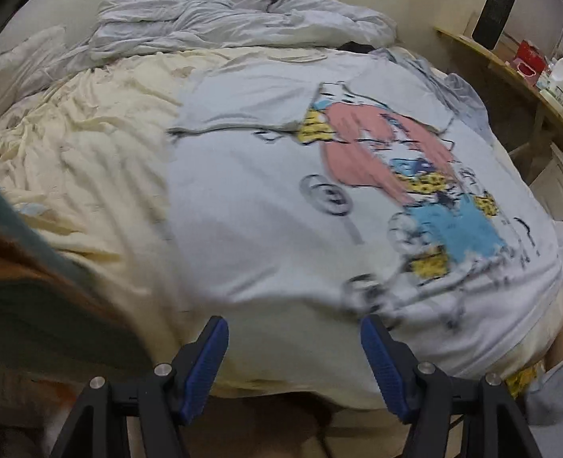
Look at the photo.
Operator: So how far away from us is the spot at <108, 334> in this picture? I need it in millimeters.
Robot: Around 153 millimeters.
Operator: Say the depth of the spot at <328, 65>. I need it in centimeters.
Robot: Its depth is about 46.3 centimeters.
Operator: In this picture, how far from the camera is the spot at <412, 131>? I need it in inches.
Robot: Estimated at 13.7 inches.
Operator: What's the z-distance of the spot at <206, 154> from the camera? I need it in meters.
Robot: Close to 0.261 meters.
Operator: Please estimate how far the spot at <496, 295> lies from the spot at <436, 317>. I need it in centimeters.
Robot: 10.0 centimeters
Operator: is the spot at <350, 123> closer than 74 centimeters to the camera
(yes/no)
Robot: yes
